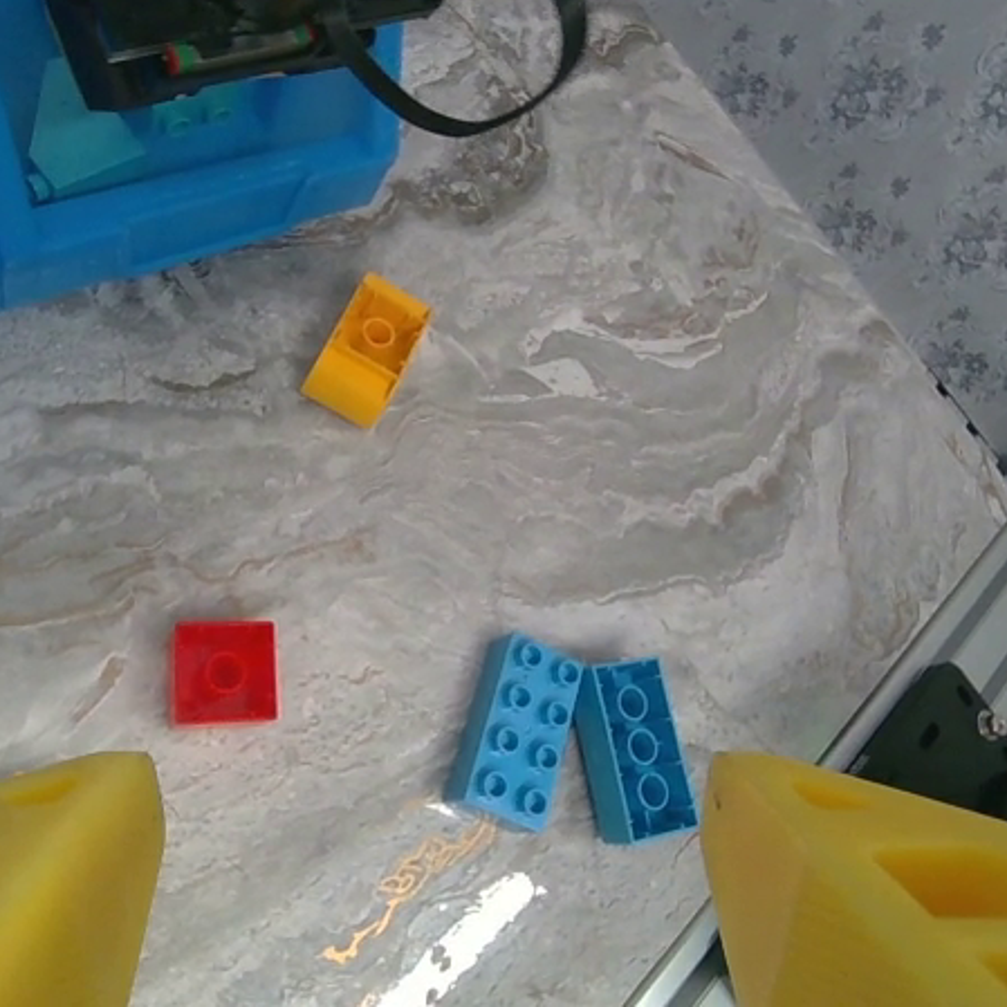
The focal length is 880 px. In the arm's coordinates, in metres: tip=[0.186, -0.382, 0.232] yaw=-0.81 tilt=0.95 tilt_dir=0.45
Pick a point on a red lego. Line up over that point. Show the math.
Red lego: at (225, 671)
Spot straight below the gripper: (160, 854)
Gap right in the image ~ 0.011 m
Gap up in the image ~ 0.053 m
Image right, in the arm's axes = (cos(yaw), sin(yaw)) = (cos(-0.81), sin(-0.81)) = (0.689, -0.724)
Image up, in the arm's axes = (-sin(yaw), cos(yaw)) = (0.724, 0.689)
Move = gap right * image right + gap up * image up = 0.011 * (0.689, -0.724) + 0.053 * (0.724, 0.689) = (0.046, 0.029) m
New position = tip + move = (0.186, -0.382) + (0.046, 0.029) = (0.232, -0.353) m
Length of the move = sqrt(0.046**2 + 0.029**2) = 0.054 m
Already lined up (within 0.02 m)? 0.054 >= 0.02, so no
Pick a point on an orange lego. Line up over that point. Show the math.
Orange lego: at (368, 348)
Spot straight below the gripper: (160, 854)
Gap right in the image ~ 0.054 m
Gap up in the image ~ 0.182 m
Image right, in the arm's axes = (cos(yaw), sin(yaw)) = (cos(-0.81), sin(-0.81)) = (0.689, -0.724)
Image up, in the arm's axes = (-sin(yaw), cos(yaw)) = (0.724, 0.689)
Move = gap right * image right + gap up * image up = 0.054 * (0.689, -0.724) + 0.182 * (0.724, 0.689) = (0.169, 0.086) m
New position = tip + move = (0.186, -0.382) + (0.169, 0.086) = (0.355, -0.296) m
Length of the move = sqrt(0.169**2 + 0.086**2) = 0.190 m
Already lined up (within 0.02 m)? 0.190 >= 0.02, so no
